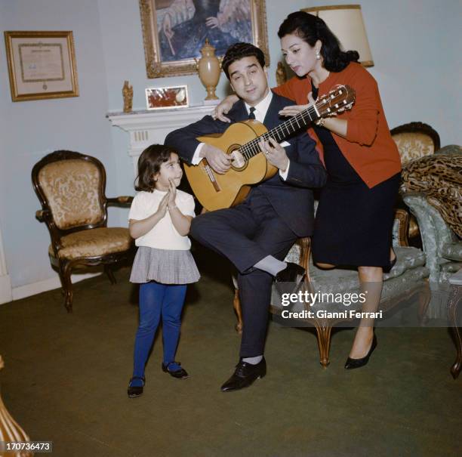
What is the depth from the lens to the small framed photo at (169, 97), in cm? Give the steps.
Edges: (145, 99), (188, 95)
True size parallel to the image plane ~ 34.6 cm
Size in pixels = sqrt((188 - 145)**2 + (99 - 95)**2) = 43 px
Focal length ~ 590 px
Distance = focal length * true size / size in pixels = 590 * 34.6 / 43 = 474.7 cm
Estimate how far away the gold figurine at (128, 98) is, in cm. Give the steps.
Edges: (127, 80), (127, 113)
True size parallel to the image plane ~ 26.0 cm
Size in pixels = 113 - 80 = 33 px
Distance = focal length * true size / size in pixels = 590 * 26.0 / 33 = 464.8 cm
